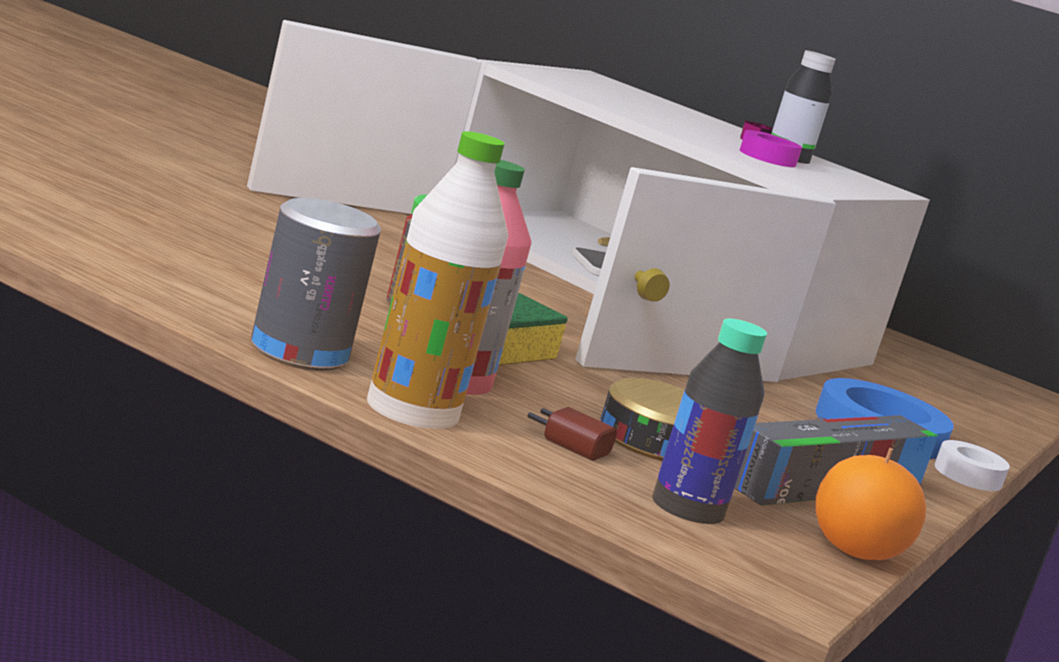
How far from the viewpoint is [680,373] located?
1.397 m

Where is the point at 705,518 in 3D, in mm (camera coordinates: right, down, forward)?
(118, 126, 1092)

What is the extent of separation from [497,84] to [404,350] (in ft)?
2.062

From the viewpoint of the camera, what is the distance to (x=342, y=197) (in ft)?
5.406

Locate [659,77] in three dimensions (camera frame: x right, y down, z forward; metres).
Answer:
(0.150, -0.292, 1.870)

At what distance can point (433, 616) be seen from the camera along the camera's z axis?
6.974 feet

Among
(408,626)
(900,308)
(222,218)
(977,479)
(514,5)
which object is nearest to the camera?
(977,479)

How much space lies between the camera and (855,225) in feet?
4.806

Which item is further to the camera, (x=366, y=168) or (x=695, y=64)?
(x=695, y=64)

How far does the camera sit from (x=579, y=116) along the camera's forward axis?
5.917 feet

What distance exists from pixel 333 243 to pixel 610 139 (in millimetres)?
708

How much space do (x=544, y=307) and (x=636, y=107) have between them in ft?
1.179

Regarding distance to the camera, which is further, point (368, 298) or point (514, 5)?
point (514, 5)

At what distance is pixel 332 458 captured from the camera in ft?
7.131

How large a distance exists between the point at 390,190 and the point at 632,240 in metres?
0.421

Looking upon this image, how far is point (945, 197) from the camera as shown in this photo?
1728 mm

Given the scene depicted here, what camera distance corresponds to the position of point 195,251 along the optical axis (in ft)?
4.512
